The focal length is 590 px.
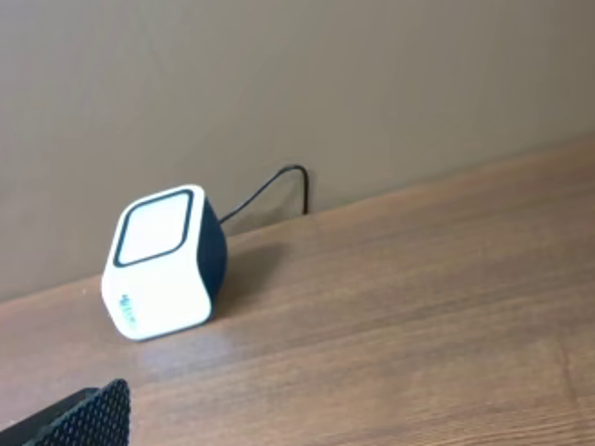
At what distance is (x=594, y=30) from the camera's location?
52.8cm

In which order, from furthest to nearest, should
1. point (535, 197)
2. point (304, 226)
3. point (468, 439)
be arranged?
point (304, 226)
point (535, 197)
point (468, 439)

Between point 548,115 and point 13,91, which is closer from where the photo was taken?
point 548,115

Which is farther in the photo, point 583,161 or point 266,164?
point 266,164

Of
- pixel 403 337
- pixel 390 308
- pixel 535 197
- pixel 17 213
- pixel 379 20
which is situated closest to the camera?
pixel 403 337

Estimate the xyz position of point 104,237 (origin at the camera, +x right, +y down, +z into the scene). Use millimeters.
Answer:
(-215, 16, 722)

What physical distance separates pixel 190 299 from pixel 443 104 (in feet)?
1.009

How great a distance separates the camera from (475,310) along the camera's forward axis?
404 millimetres

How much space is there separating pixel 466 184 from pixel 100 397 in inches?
20.73

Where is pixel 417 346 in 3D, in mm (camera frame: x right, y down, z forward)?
(82, 84, 397)

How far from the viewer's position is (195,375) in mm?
474

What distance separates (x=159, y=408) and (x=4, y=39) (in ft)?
1.329

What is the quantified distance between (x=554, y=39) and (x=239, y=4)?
30.7 centimetres

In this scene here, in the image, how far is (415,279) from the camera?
46.8cm

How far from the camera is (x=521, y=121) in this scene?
22.91 inches

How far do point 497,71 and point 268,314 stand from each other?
32.2 centimetres

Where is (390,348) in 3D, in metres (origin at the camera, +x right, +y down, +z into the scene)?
(0.065, 0.087, 0.407)

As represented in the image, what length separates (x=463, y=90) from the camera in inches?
22.74

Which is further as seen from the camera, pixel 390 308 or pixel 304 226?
pixel 304 226

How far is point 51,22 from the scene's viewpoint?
613 mm

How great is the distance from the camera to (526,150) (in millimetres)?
595

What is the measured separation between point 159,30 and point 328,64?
0.548 feet

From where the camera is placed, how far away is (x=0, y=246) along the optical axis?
0.748m
